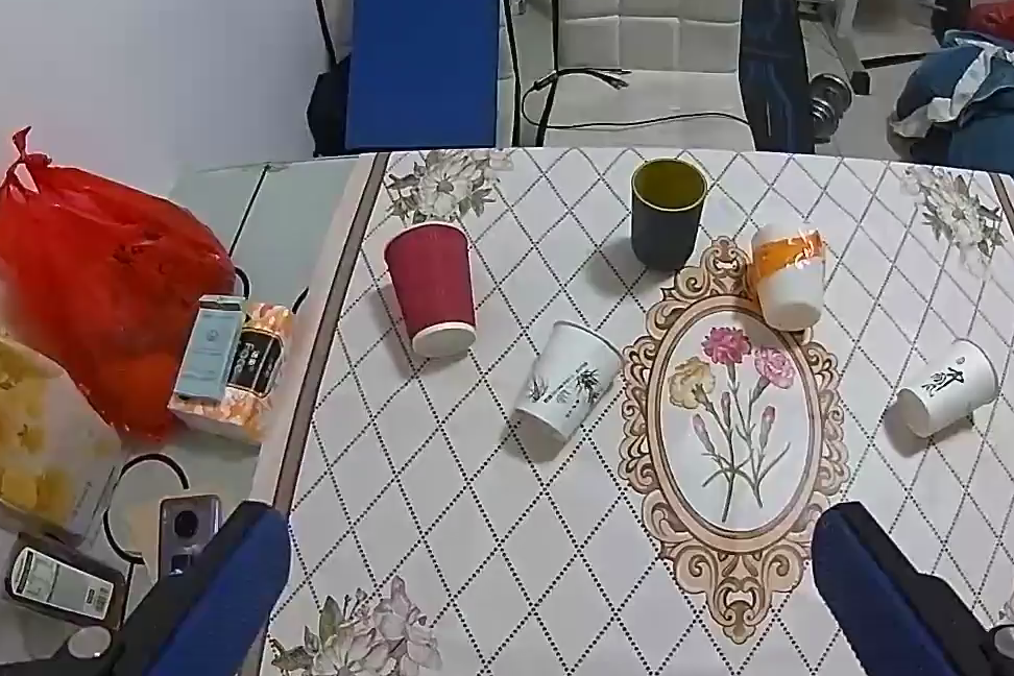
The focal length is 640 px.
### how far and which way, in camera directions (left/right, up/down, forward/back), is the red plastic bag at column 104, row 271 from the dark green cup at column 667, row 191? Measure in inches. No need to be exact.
22 inches to the left, then 3 inches down, then 4 inches back.

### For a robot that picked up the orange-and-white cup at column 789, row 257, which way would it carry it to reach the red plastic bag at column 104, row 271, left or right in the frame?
Left.

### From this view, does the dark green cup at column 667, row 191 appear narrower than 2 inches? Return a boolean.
False

